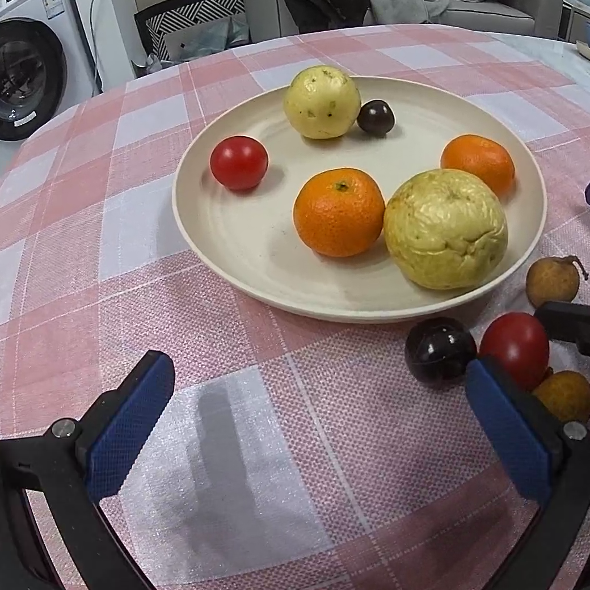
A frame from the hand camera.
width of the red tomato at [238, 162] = 3.1 cm
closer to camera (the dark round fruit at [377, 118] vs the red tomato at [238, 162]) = the red tomato
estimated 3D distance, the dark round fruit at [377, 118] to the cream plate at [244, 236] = 11.4 cm
